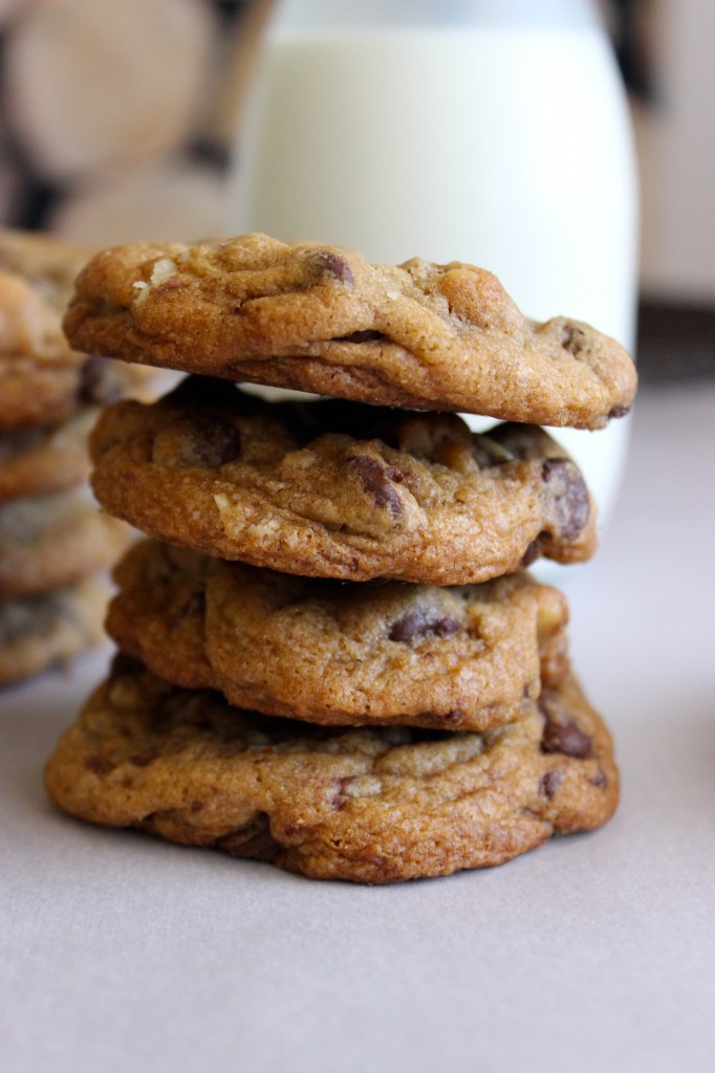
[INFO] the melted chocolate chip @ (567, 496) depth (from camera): 11.1 in
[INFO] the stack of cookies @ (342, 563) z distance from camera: 10.2 in
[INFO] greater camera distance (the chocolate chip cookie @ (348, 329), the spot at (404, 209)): the spot at (404, 209)
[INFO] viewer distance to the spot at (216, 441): 10.9 in
